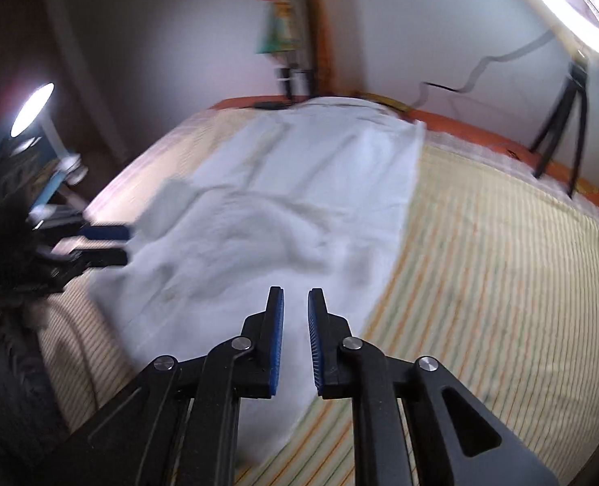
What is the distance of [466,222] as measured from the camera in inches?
7.42

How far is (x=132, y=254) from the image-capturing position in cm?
22.0

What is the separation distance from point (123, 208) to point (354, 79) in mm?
439

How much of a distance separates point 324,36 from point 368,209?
1.024ft

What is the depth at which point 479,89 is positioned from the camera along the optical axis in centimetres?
25.3

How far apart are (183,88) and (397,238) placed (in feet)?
2.603

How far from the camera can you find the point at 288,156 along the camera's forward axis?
277 mm

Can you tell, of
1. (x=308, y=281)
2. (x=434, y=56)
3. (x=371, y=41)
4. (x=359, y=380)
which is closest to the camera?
(x=359, y=380)

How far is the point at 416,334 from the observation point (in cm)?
14.4

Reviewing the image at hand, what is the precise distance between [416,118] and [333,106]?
12.9 centimetres

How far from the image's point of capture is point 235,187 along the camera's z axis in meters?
0.259

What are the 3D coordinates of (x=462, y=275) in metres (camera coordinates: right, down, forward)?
(0.124, 0.026, 0.161)

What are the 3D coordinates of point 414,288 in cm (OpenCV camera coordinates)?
(8.2, 3.3, 16.4)

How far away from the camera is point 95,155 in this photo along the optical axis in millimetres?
1061

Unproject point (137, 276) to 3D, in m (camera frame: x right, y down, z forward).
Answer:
(-0.153, 0.033, 0.200)

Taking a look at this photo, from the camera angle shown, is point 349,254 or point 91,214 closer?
point 349,254

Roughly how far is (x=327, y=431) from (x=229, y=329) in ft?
0.299

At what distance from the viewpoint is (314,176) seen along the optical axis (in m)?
0.249

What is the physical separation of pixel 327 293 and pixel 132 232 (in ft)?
0.625

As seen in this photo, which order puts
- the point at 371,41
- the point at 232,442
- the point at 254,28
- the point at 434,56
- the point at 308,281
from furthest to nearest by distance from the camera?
the point at 254,28
the point at 371,41
the point at 434,56
the point at 308,281
the point at 232,442

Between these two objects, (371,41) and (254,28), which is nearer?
(371,41)

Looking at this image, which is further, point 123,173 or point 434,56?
point 123,173

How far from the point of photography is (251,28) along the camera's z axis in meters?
0.368
